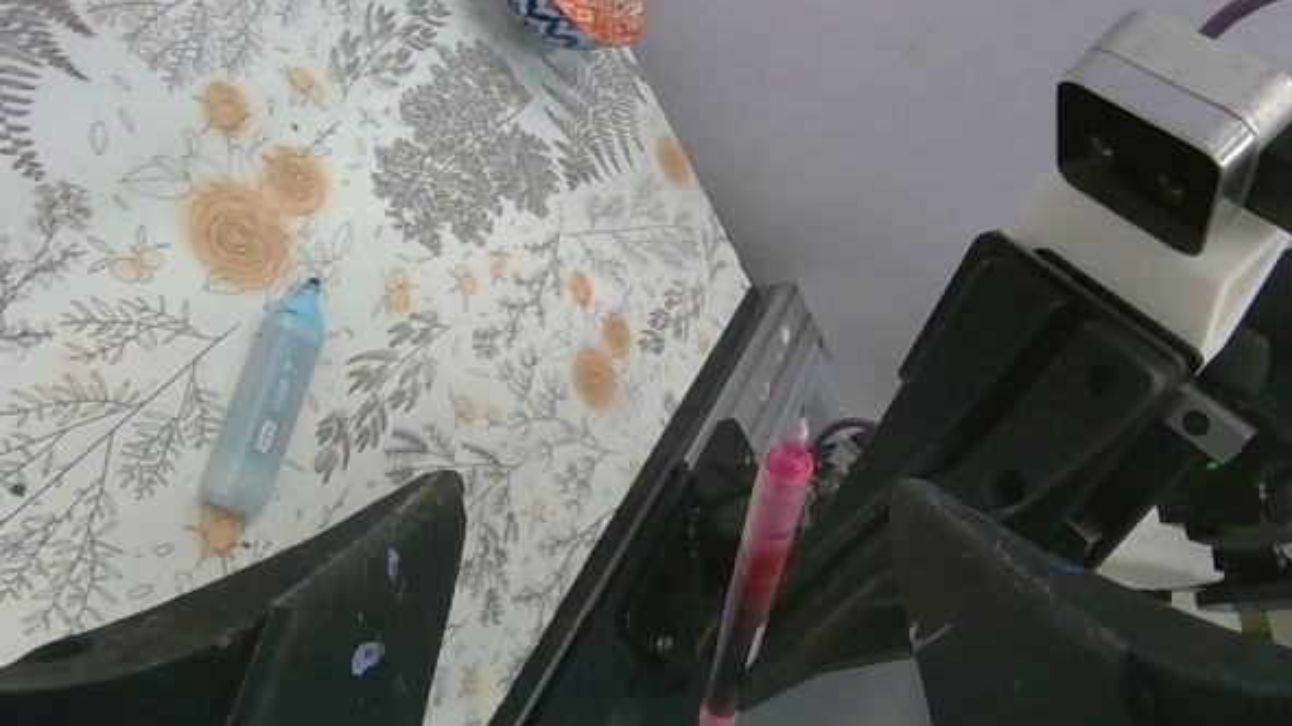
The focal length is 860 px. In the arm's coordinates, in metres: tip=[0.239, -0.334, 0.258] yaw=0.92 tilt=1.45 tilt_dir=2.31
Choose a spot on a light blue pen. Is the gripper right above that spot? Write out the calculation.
Light blue pen: pixel (263, 405)
Where the gripper would land: (72, 636)
Offset right in the image ≈ 0.032 m
Offset up in the image ≈ 0.090 m
Image right, in the arm's axes = (cos(yaw), sin(yaw)) = (cos(0.92), sin(0.92)) = (0.606, 0.796)
Image up, in the arm's axes = (-sin(yaw), cos(yaw)) = (-0.796, 0.606)
Move = offset right × image right + offset up × image up = 0.032 × (0.606, 0.796) + 0.090 × (-0.796, 0.606) = (-0.052, 0.080) m
Target = tip + move = (0.239, -0.334) + (-0.052, 0.080) = (0.187, -0.254) m
Distance to move = √((-0.052)² + 0.080²) = 0.095 m
Lined up (within 0.02 m)? 0.095 ≥ 0.02, so no
